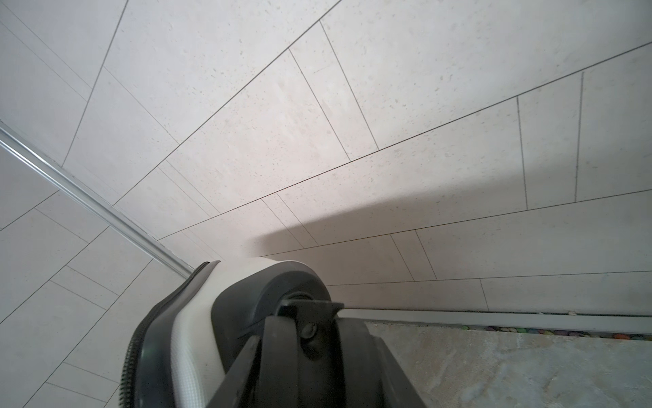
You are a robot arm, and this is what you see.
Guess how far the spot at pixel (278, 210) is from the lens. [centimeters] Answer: 39.2 centimetres
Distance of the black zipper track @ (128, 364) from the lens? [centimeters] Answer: 9.9 centimetres
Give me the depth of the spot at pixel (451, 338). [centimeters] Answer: 38.8 centimetres
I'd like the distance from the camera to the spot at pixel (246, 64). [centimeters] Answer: 24.5 centimetres
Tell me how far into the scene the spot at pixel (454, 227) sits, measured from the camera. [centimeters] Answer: 30.9 centimetres
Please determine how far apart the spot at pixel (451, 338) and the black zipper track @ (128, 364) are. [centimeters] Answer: 44.5 centimetres
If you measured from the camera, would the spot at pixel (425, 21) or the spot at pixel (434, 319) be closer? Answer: The spot at pixel (425, 21)
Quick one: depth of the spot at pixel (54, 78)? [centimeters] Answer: 34.6 centimetres
